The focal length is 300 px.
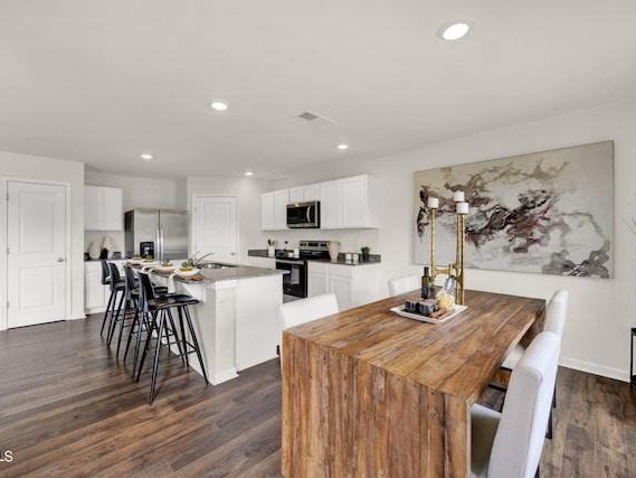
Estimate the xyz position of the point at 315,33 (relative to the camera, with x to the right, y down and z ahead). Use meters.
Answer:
(-0.01, -1.15, 1.70)

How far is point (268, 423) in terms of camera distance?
207cm

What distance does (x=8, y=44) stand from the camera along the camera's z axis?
1.74 m

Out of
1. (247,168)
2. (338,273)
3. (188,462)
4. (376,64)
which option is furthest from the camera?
(247,168)

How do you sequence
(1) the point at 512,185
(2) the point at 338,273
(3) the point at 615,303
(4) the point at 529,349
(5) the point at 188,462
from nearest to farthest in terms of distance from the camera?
(4) the point at 529,349 < (5) the point at 188,462 < (3) the point at 615,303 < (1) the point at 512,185 < (2) the point at 338,273

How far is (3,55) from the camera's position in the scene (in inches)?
72.8

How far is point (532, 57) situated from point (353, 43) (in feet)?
3.84

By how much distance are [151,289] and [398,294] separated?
2111 millimetres

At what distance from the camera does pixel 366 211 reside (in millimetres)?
4210

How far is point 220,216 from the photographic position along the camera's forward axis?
5855 millimetres

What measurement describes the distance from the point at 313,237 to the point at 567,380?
3.69m

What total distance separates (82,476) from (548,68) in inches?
148

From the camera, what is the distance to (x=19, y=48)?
5.84 feet

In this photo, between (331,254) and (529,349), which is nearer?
(529,349)

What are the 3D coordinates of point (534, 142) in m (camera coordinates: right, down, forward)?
(2.17, -0.96, 3.09)

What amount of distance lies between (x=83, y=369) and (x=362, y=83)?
3519 mm

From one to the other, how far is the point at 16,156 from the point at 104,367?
3.32 metres

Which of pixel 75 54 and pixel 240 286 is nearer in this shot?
pixel 75 54

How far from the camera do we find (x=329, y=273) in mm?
4368

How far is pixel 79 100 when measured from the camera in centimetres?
247

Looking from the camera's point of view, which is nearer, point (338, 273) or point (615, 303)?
point (615, 303)

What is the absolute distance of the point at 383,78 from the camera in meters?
2.20

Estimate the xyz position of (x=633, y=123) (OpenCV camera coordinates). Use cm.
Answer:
(266, -97, 262)
